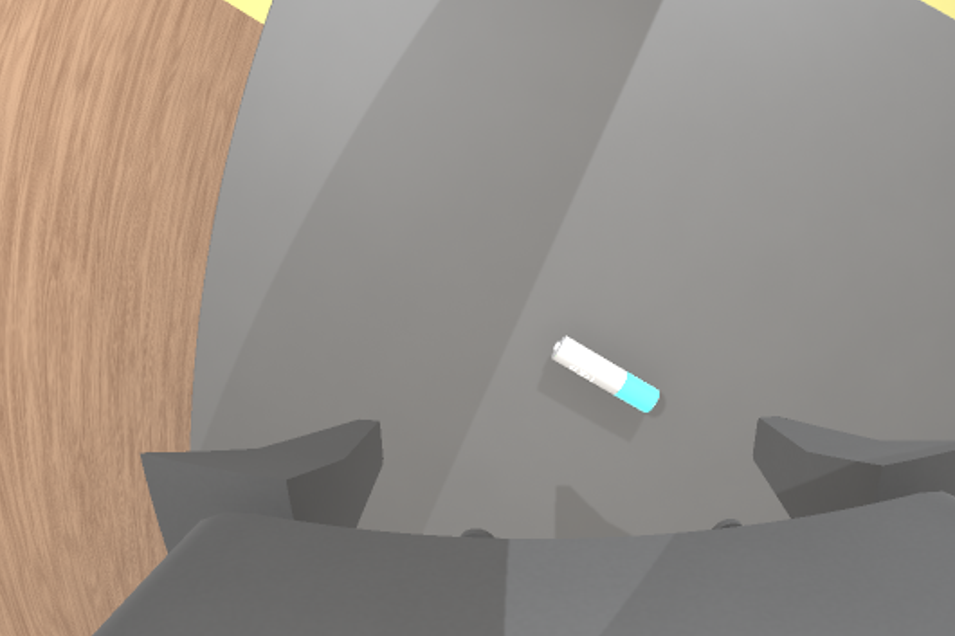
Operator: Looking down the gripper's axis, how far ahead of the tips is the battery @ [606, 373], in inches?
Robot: 3.2 inches from the fingertips.
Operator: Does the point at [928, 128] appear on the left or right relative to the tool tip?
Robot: Looks like right.
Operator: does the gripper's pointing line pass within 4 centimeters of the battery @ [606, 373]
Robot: Yes.
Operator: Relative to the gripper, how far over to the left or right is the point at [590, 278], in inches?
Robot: From here, 0.5 inches to the right.
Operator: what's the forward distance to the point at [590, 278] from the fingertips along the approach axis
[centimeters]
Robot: 9.1 centimeters forward.
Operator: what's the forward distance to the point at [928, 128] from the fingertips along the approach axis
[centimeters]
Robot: About 8.8 centimeters along the axis.
